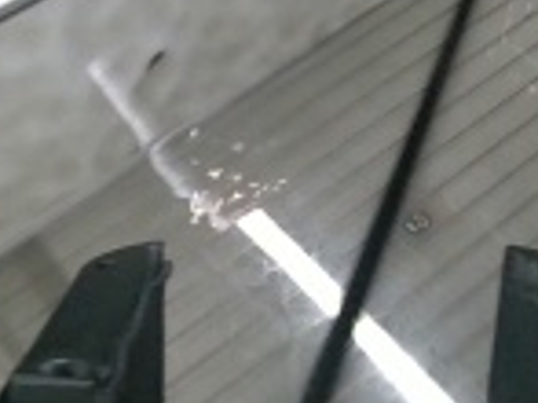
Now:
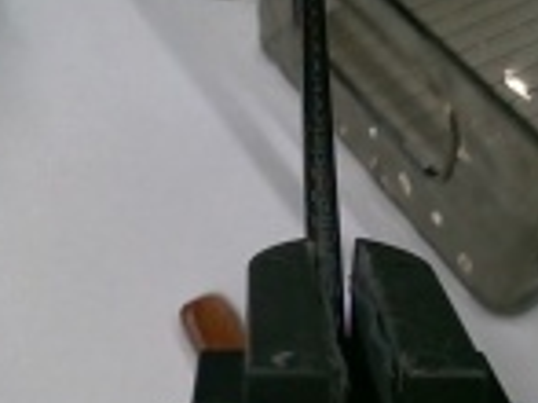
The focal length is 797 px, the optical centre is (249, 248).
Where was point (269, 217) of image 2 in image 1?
out of view
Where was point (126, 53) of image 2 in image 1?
out of view
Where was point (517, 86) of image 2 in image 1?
out of view
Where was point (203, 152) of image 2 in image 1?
out of view
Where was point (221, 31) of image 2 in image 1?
out of view
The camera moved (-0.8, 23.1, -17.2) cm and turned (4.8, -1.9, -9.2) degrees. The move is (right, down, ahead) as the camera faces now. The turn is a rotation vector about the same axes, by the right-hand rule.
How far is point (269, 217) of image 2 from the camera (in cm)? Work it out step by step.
Match in image 1: out of view, so can't triangulate
Depth by eye: about 26.7 cm
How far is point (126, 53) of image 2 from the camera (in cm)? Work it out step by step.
Match in image 1: out of view, so can't triangulate
Depth by eye: about 31.8 cm
